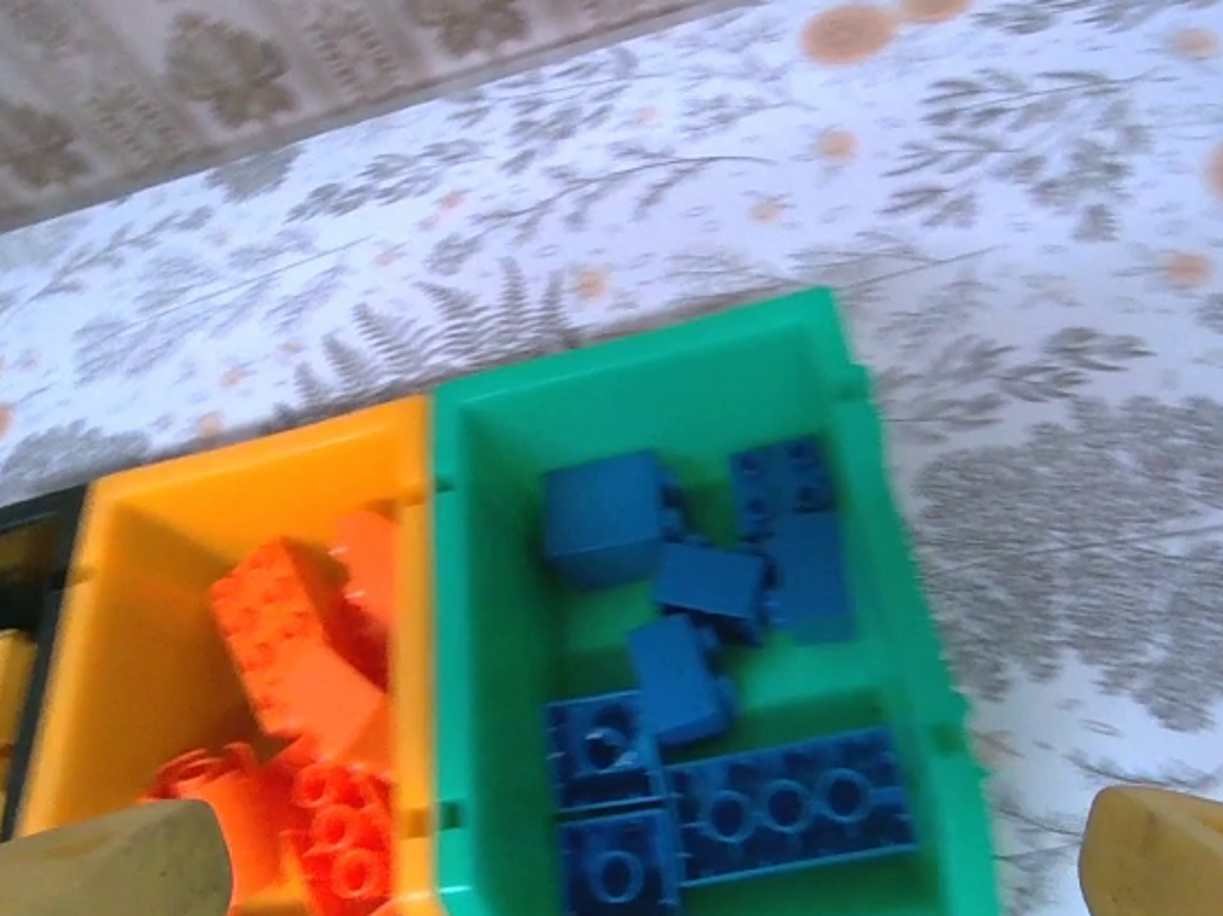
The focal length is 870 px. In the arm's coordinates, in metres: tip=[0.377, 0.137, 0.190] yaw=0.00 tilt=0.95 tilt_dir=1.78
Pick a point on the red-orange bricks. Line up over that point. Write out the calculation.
Red-orange bricks: pixel (299, 674)
Where the gripper would land: (824, 907)
Gap right in the picture ~ -0.131 m
Gap up in the picture ~ 0.061 m
Picture right, in the arm's axes = (cos(yaw), sin(yaw)) = (cos(0.00), sin(0.00)) = (1.000, 0.000)
Picture up, in the arm's axes = (-sin(yaw), cos(yaw)) = (0.000, 1.000)
Move = gap right * picture right + gap up * picture up = -0.131 * (1.000, 0.000) + 0.061 * (0.000, 1.000) = (-0.131, 0.061) m
Goal = tip + move = (0.377, 0.137) + (-0.131, 0.061) = (0.246, 0.198) m
Distance to move = sqrt((-0.131)**2 + 0.061**2) = 0.145 m
Lined up already (within 0.02 m)? 0.145 >= 0.02, so no
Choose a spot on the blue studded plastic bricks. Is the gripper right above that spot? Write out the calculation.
Blue studded plastic bricks: pixel (705, 707)
Where the gripper would land: (824, 907)
Gap right in the picture ~ -0.024 m
Gap up in the picture ~ 0.051 m
Picture right, in the arm's axes = (cos(yaw), sin(yaw)) = (cos(0.00), sin(0.00)) = (1.000, 0.000)
Picture up, in the arm's axes = (-sin(yaw), cos(yaw)) = (0.000, 1.000)
Move = gap right * picture right + gap up * picture up = -0.024 * (1.000, 0.000) + 0.051 * (0.000, 1.000) = (-0.024, 0.051) m
Goal = tip + move = (0.377, 0.137) + (-0.024, 0.051) = (0.353, 0.188) m
Distance to move = sqrt((-0.024)**2 + 0.051**2) = 0.056 m
Lined up (within 0.02 m)? 0.056 >= 0.02, so no
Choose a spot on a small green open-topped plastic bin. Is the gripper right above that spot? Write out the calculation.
Small green open-topped plastic bin: pixel (912, 641)
Where the gripper would land: (824, 907)
Gap right in the picture ~ 0.033 m
Gap up in the picture ~ 0.050 m
Picture right, in the arm's axes = (cos(yaw), sin(yaw)) = (cos(0.00), sin(0.00)) = (1.000, 0.000)
Picture up, in the arm's axes = (-sin(yaw), cos(yaw)) = (0.000, 1.000)
Move = gap right * picture right + gap up * picture up = 0.033 * (1.000, 0.000) + 0.050 * (0.000, 1.000) = (0.033, 0.050) m
Goal = tip + move = (0.377, 0.137) + (0.033, 0.050) = (0.410, 0.187) m
Distance to move = sqrt(0.033**2 + 0.050**2) = 0.060 m
Lined up (within 0.02 m)? 0.060 >= 0.02, so no
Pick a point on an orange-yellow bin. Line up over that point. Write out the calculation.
Orange-yellow bin: pixel (129, 552)
Where the gripper would land: (824, 907)
Gap right in the picture ~ -0.197 m
Gap up in the picture ~ 0.105 m
Picture right, in the arm's axes = (cos(yaw), sin(yaw)) = (cos(0.00), sin(0.00)) = (1.000, 0.000)
Picture up, in the arm's axes = (-sin(yaw), cos(yaw)) = (0.000, 1.000)
Move = gap right * picture right + gap up * picture up = -0.197 * (1.000, 0.000) + 0.105 * (0.000, 1.000) = (-0.197, 0.105) m
Goal = tip + move = (0.377, 0.137) + (-0.197, 0.105) = (0.180, 0.242) m
Distance to move = sqrt((-0.197)**2 + 0.105**2) = 0.223 m
Lined up already (within 0.02 m)? 0.223 >= 0.02, so no
